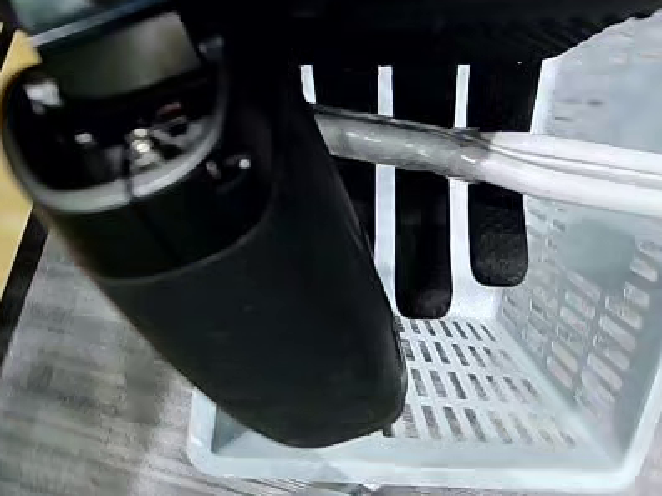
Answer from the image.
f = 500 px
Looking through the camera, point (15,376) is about 28.3 inches away.
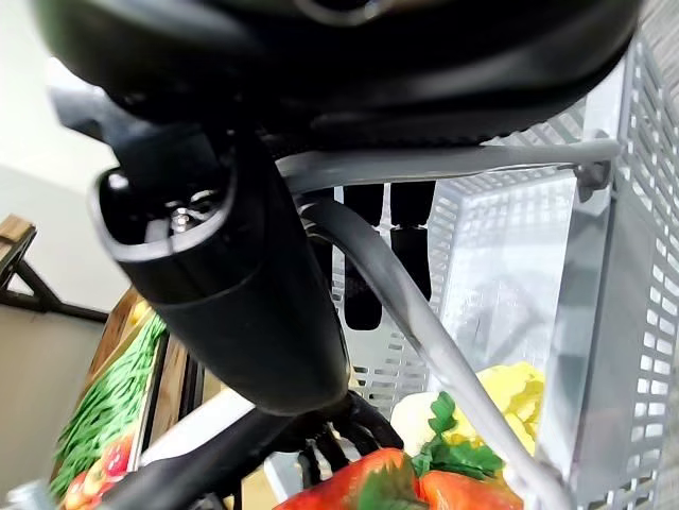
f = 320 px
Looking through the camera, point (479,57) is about 1.7 inches away.
